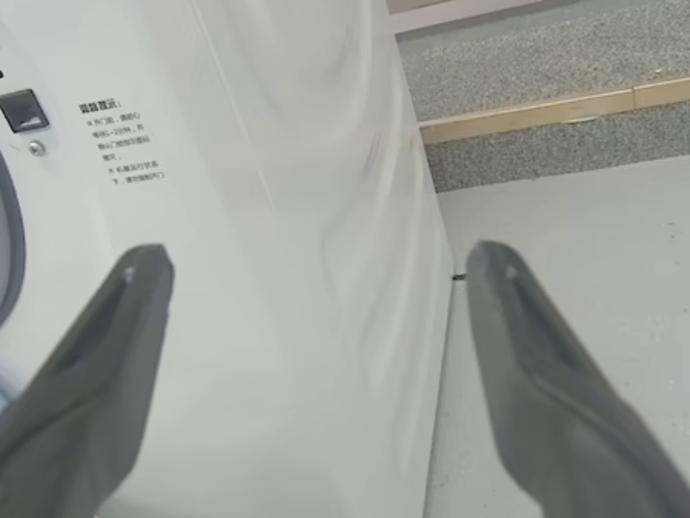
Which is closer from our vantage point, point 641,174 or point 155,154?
point 155,154

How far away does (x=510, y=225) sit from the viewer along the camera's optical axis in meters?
0.975

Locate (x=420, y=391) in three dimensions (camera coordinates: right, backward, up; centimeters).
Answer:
(6.6, -70.1, -11.6)

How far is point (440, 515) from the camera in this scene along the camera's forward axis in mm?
685

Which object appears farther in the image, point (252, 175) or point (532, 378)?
point (252, 175)

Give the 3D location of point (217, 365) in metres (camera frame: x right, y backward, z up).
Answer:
(-0.075, -0.448, -0.060)

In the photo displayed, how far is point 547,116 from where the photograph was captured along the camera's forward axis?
987 millimetres

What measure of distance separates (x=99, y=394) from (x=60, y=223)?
37.1cm

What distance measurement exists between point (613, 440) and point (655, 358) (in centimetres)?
72.8

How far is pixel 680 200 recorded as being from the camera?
3.039 feet

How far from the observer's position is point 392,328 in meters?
0.636

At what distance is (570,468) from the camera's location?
0.087 m

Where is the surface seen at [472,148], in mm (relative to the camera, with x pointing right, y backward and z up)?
(173, -1028, 152)

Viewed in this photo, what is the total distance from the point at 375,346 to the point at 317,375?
0.118 m

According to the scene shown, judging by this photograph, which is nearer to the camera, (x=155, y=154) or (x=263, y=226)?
(x=155, y=154)

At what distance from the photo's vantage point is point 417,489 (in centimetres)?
66.0

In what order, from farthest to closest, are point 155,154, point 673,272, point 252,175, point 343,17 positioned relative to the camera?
point 673,272, point 343,17, point 252,175, point 155,154

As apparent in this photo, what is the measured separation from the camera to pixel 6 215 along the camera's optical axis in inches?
17.08

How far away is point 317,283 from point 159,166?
0.514ft

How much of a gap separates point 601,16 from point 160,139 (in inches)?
37.58

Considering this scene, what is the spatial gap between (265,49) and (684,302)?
55.9 cm

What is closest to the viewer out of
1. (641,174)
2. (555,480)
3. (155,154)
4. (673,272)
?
(555,480)

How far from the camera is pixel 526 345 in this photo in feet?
0.322
